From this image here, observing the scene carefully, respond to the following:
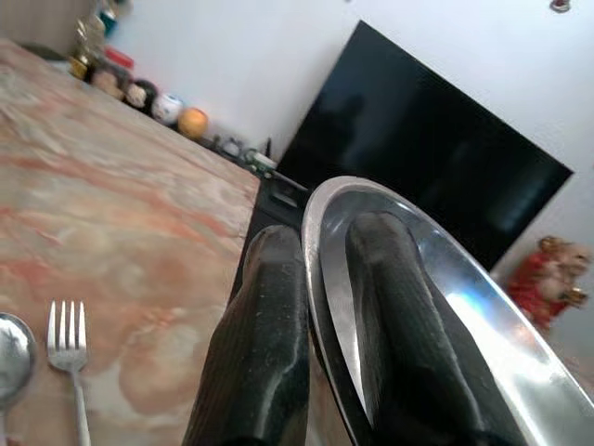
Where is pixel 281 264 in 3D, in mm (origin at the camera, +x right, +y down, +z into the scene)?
(-4, 9, 78)

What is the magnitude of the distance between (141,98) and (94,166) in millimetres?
995

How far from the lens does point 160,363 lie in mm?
296

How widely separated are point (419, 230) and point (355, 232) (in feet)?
0.42

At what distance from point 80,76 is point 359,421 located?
5.143 ft

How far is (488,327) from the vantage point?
0.22 metres

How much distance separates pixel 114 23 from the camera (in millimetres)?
1362

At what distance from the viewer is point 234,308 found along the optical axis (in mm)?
69

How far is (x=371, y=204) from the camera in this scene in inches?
7.11

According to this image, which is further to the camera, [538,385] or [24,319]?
[24,319]

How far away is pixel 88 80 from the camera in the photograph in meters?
1.31

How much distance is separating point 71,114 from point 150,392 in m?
0.54

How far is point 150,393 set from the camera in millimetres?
270

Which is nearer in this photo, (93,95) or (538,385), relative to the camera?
(538,385)

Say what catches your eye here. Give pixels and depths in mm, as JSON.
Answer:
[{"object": "silver fork", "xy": [68, 357], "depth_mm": 253}, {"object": "silver spoon", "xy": [12, 353], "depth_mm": 226}]

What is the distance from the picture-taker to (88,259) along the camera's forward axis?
1.157 ft

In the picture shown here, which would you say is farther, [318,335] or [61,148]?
[61,148]

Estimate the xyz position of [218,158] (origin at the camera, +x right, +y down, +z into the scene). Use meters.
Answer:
(-0.190, -0.149, 0.865)
